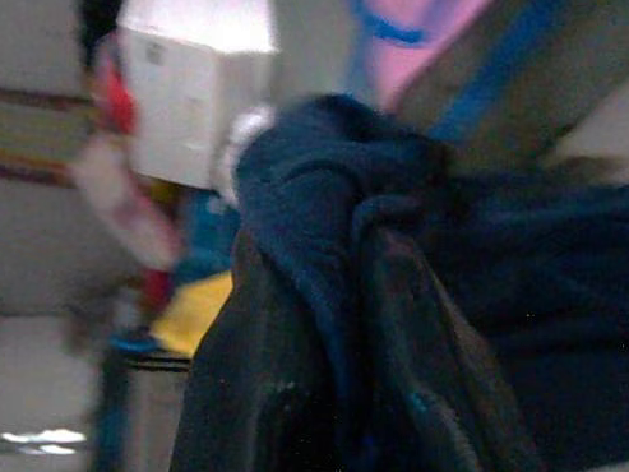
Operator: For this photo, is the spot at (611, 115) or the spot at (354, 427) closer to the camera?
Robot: the spot at (354, 427)
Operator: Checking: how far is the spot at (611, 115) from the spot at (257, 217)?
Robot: 1.029 metres
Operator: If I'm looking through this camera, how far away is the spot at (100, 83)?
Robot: 1.014 metres
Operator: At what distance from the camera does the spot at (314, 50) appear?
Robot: 0.895 metres
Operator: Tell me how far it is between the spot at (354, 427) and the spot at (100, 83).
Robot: 1.097 metres
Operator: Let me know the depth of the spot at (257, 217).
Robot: 0.075 metres
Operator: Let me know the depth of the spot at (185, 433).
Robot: 0.059 metres
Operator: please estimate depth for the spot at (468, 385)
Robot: 0.060 metres
